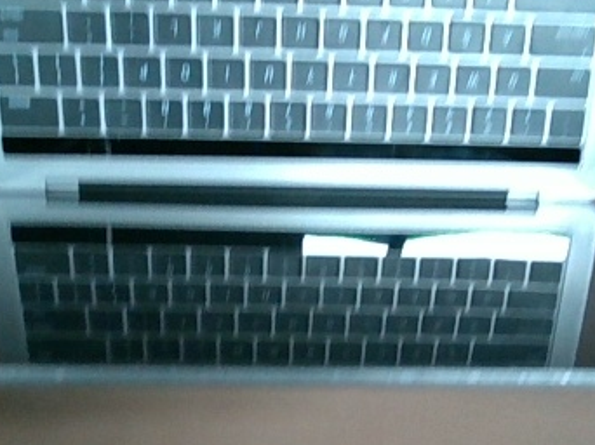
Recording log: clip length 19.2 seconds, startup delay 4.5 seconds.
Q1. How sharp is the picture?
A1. It is blurry and grainy, so the characters on the keys are hard to read.

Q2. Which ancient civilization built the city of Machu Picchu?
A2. Machu Picchu was built by the Inca.

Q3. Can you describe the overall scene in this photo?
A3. The photo shows a close view of a silver laptop with dark keys. Keys fill the upper part, and a dimmer set of keys, which looks like a reflection in the screen, appears below the hinge. A plain brownish area runs along the bottom edge.

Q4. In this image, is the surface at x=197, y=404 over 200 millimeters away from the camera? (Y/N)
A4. Y

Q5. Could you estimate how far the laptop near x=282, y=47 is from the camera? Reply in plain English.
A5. From the viewpoint of this photo, the laptop near x=282, y=47 is 313 millimeters away.

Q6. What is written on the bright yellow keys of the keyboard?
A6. The keys are dark, not yellow.

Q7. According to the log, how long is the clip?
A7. The clip is 19.2 seconds long.

